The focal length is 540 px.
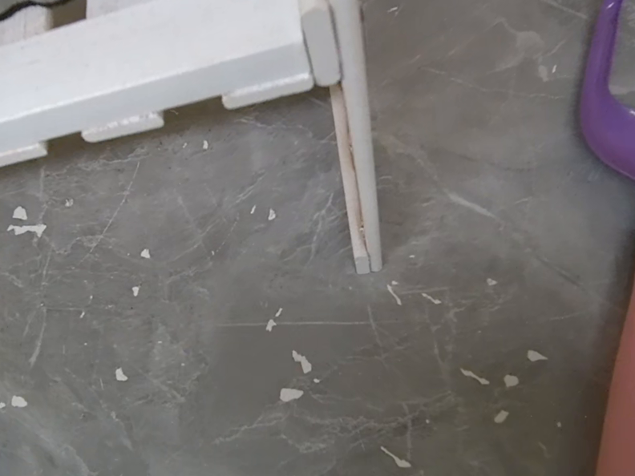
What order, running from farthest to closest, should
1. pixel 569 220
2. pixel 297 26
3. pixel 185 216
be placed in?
pixel 185 216 > pixel 569 220 > pixel 297 26

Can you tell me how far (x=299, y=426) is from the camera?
22.0cm

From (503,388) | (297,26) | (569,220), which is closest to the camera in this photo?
(297,26)

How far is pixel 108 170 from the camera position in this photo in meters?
0.276

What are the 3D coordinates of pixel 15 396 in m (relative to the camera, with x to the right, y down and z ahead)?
(-0.146, 0.071, 0.239)

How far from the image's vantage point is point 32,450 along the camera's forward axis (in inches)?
8.99

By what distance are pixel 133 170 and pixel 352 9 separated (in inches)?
7.65

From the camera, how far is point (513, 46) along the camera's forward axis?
10.57 inches

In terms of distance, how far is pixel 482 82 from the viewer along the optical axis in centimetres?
26.4

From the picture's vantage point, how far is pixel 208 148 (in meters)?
0.272

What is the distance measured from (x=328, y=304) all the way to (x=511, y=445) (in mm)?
86

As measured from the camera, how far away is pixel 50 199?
0.900ft

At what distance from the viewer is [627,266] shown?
22.8 cm

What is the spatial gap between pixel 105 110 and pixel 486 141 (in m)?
0.182

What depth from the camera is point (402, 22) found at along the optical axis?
0.924 feet

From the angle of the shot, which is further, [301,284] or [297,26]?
[301,284]

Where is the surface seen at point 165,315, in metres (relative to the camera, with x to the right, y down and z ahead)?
(-0.072, 0.034, 0.244)

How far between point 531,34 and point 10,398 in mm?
291

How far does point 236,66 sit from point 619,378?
0.170m

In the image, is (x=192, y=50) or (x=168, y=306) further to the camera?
(x=168, y=306)

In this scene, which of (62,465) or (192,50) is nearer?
(192,50)

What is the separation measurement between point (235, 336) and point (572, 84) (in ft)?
0.586

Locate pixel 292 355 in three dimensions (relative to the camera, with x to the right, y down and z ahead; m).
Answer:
(-0.012, 0.048, 0.231)
